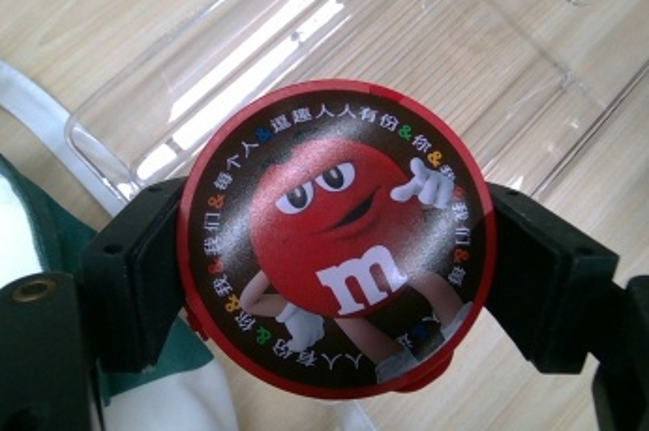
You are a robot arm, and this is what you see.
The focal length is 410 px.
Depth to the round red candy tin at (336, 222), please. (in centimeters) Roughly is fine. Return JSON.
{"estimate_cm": 7}
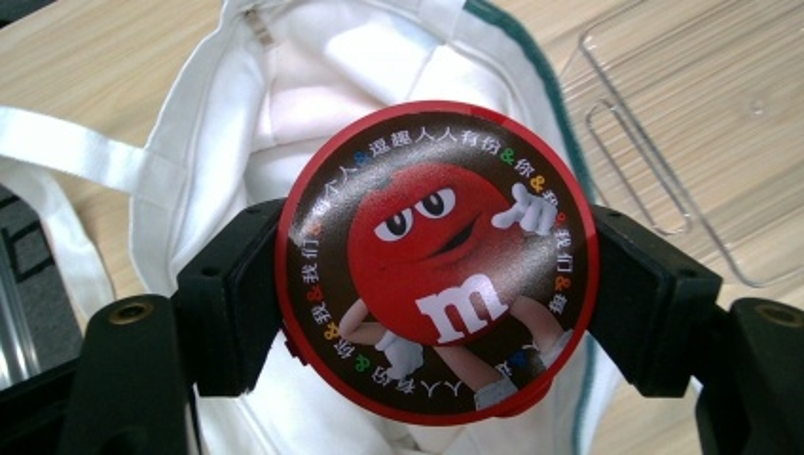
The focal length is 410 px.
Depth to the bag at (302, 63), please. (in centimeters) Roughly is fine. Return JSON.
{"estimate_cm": 29}
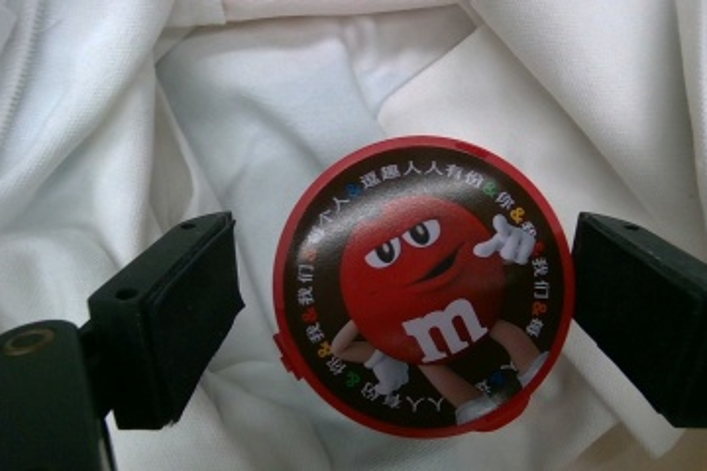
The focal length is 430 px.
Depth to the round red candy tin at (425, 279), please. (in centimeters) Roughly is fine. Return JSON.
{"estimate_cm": 8}
